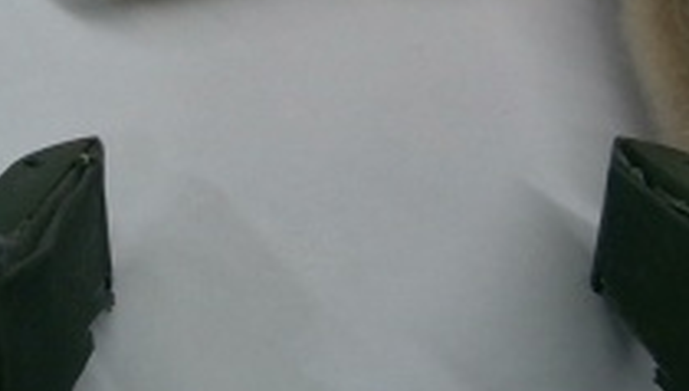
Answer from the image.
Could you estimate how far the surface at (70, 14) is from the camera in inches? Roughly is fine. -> The scene depth at the surface at (70, 14) is 5 inches.
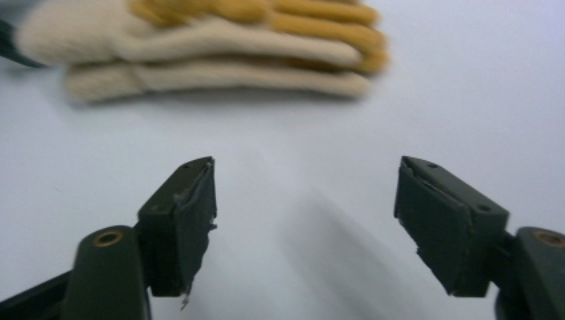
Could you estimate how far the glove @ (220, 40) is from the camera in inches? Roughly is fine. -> The scene depth at the glove @ (220, 40) is 6 inches.
